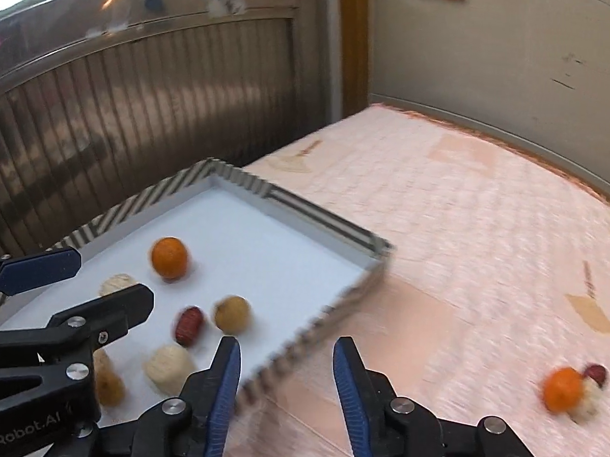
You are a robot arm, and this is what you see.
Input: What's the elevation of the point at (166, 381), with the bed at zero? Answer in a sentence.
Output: Its height is 2.0 centimetres.
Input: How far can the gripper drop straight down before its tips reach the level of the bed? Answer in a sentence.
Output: The tips are 6.1 centimetres up.
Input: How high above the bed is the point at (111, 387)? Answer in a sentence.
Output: Its height is 2.0 centimetres.
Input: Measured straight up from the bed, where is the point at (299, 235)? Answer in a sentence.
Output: Its height is 0.0 centimetres.
